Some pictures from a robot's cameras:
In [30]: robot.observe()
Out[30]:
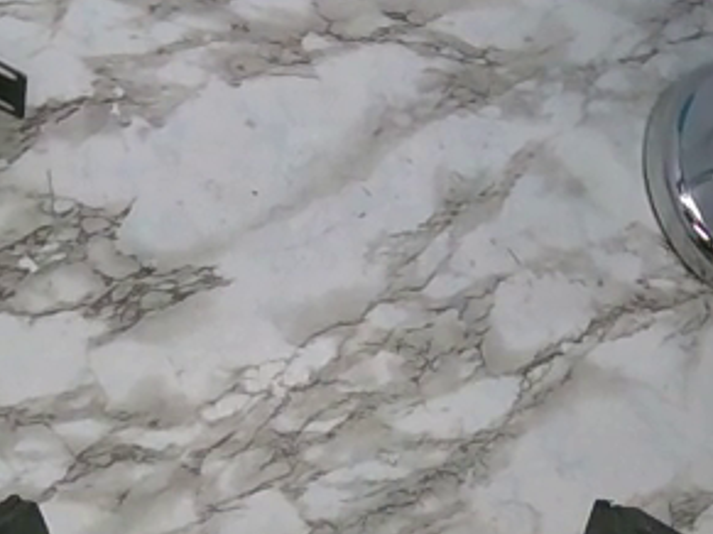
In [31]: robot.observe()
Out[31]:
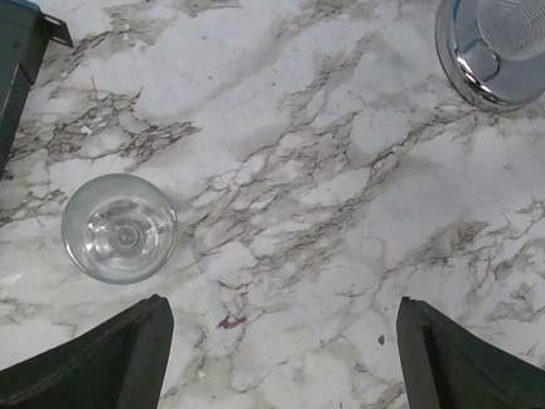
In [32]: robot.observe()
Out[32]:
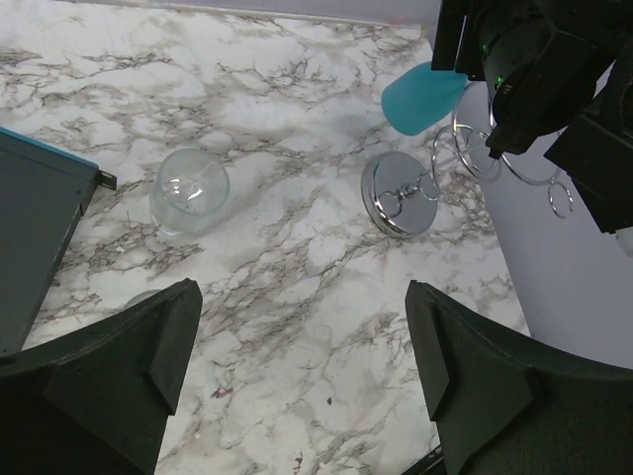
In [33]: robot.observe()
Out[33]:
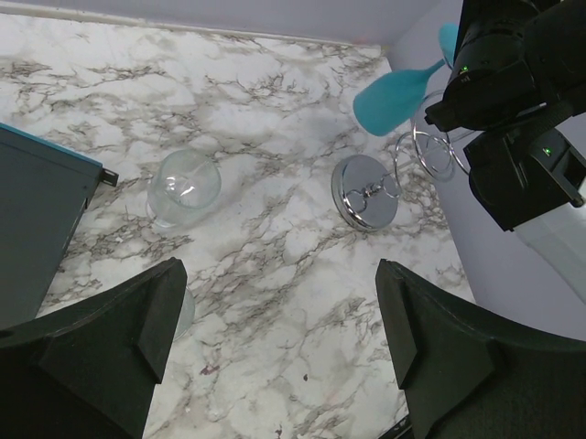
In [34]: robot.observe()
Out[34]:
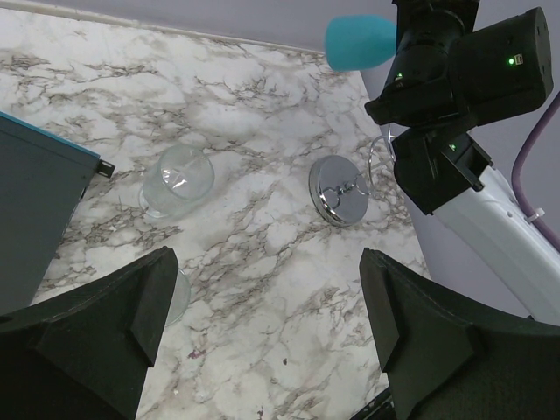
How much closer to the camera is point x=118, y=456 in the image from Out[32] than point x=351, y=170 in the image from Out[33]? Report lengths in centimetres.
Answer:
56.1
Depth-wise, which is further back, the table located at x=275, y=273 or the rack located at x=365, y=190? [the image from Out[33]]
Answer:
rack
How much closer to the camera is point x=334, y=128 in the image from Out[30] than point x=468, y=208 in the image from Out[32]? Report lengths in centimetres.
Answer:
22.1
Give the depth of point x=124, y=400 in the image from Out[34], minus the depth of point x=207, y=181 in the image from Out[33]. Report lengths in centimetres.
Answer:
-30.0
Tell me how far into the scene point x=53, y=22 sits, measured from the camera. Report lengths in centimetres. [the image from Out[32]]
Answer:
44.4
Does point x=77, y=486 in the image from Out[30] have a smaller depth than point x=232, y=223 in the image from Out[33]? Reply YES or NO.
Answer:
YES
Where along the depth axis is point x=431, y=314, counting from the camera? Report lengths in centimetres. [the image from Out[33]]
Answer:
9.1
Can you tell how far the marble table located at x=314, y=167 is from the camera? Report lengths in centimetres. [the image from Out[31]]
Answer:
46.6
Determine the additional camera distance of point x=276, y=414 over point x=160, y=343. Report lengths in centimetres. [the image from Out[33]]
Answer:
36.7
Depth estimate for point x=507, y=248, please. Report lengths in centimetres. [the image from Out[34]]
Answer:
30.7
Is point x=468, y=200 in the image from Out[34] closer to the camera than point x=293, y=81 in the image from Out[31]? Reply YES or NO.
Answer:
YES
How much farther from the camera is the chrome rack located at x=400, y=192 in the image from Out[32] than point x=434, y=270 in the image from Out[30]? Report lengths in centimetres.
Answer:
11.7
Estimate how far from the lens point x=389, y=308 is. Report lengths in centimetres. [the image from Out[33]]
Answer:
13.2
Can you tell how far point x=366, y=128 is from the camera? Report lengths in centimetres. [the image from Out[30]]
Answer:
51.6
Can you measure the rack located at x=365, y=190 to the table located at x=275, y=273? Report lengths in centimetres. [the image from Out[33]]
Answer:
23.7
